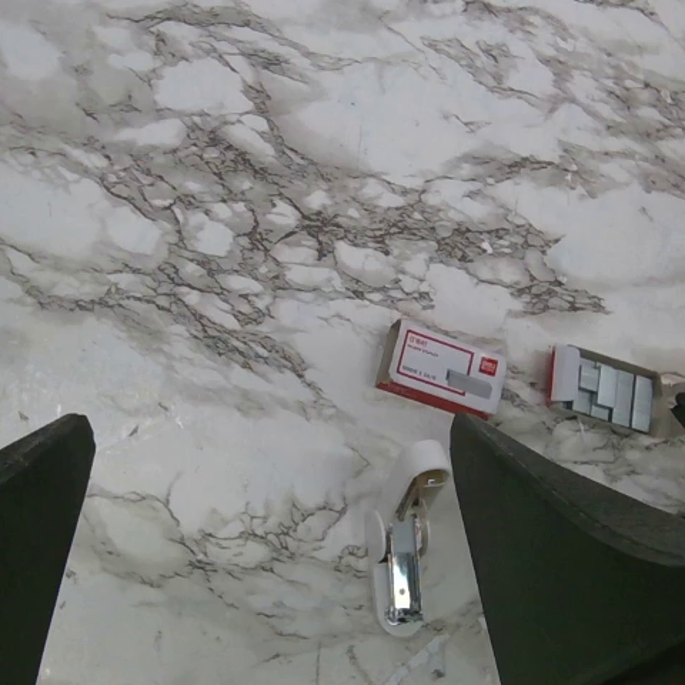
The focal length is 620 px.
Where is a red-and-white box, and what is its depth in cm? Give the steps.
Location: (447, 374)
Edge pixels: (384, 351), (502, 390)
Size in pixels = √((502 − 384)² + (390 − 351)²) = 124 px
Physical size ≈ 7.2 cm
Depth = focal length × physical size ÷ size in pixels = 620 × 7.2 ÷ 124 = 36.0 cm
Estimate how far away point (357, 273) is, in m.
0.368
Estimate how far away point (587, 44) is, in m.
0.446
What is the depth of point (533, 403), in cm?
37.3
